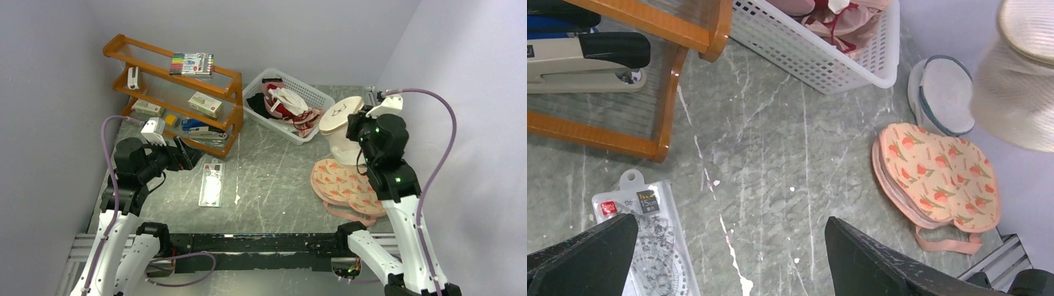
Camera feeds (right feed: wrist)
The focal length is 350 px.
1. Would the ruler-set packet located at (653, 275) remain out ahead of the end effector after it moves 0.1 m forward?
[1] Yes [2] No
[2] No
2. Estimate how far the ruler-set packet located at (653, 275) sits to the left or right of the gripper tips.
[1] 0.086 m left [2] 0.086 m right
[1] 0.086 m left
